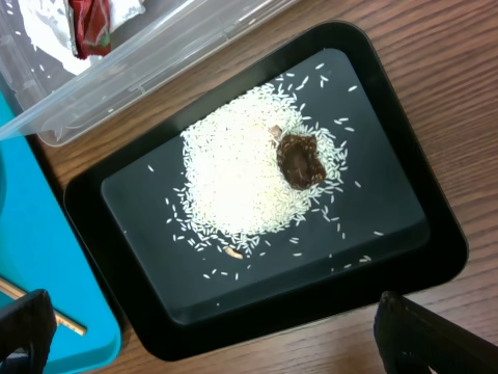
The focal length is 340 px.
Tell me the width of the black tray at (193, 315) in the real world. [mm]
277 millimetres.
